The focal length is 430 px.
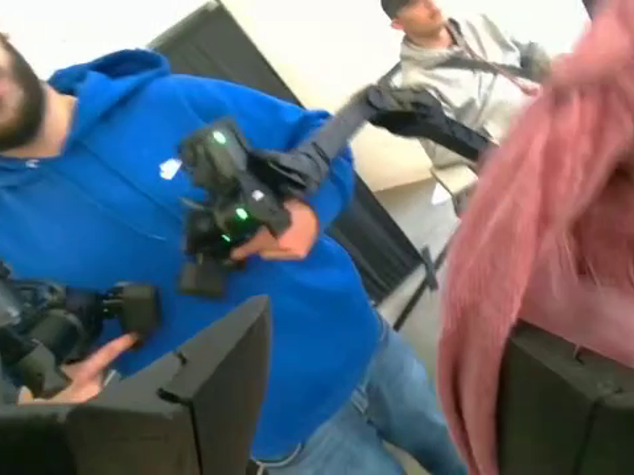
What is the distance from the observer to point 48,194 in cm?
66.0

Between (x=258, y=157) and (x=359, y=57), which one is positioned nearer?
(x=258, y=157)

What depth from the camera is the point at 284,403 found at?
74.0cm

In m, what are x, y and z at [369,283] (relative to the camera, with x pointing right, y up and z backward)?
(0.329, -0.287, -2.680)

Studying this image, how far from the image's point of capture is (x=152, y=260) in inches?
25.80

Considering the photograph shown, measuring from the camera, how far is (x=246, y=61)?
2331 mm

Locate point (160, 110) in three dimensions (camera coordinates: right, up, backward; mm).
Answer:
(-260, 212, -713)

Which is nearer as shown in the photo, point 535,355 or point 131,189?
point 535,355

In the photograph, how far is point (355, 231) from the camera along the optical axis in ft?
8.43

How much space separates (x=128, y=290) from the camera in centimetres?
60.5

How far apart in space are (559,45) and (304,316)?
146.4cm

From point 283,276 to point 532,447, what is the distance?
0.67 metres

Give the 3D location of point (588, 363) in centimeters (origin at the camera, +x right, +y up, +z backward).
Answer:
(4.5, -2.1, -6.9)

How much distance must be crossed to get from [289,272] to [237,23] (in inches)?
80.05

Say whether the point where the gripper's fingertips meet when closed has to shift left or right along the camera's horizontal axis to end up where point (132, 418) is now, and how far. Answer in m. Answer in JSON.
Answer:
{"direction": "left", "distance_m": 0.032}

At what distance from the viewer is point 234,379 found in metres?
0.07

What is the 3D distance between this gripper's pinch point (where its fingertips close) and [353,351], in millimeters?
729

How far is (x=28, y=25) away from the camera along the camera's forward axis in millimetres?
1908

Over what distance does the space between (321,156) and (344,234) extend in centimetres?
193.6

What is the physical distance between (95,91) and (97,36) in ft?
5.57

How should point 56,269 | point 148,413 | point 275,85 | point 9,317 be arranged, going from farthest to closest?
point 275,85 → point 56,269 → point 9,317 → point 148,413

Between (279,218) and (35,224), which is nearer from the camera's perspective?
(279,218)

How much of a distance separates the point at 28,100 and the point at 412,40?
4.520 ft

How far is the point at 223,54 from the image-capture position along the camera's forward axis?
227.4 centimetres

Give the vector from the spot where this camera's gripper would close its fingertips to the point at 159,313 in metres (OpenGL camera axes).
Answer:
(-0.239, -0.090, -0.507)

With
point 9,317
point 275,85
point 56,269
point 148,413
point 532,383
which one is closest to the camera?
point 148,413

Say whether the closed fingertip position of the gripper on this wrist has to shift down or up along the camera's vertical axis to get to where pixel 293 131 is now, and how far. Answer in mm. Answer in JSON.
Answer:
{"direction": "up", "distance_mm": 208}
